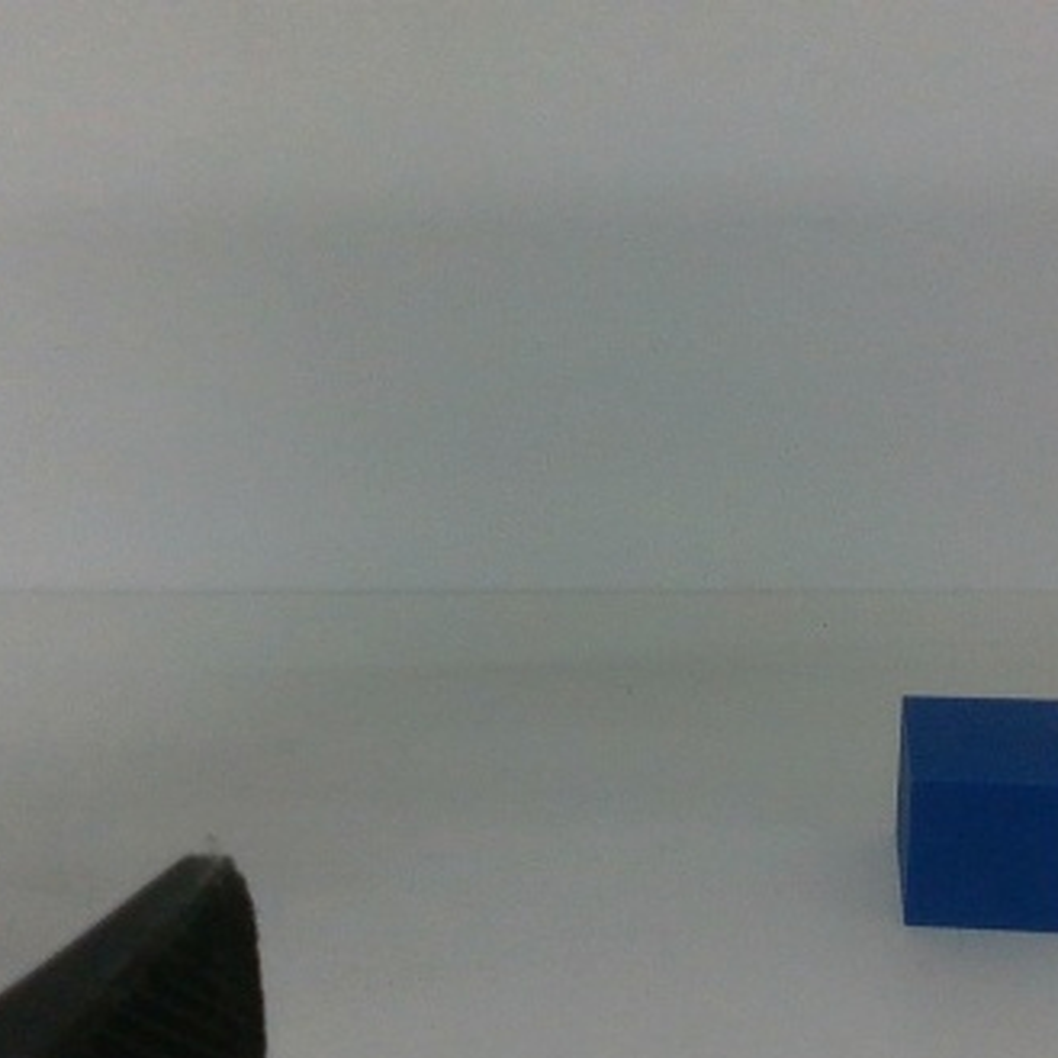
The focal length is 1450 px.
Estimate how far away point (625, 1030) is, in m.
0.392
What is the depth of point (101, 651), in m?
0.627
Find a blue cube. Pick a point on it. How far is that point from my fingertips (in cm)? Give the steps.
Where the fingertips would meet: pixel (692, 978), depth ≈ 11.9 cm
Blue cube: pixel (992, 776), depth ≈ 41.1 cm
Ahead = object depth - fingertip depth = 41.1 - 11.9 = 29.2 cm
Right of the fingertips ≈ 10.3 cm
Down from the fingertips ≈ 2.2 cm
Straight-line distance = sqrt(ahead^2 + right^2 + down^2) = sqrt(29.2^2 + 10.3^2 + 2.2^2) = 31.0 cm
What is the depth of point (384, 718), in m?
0.562
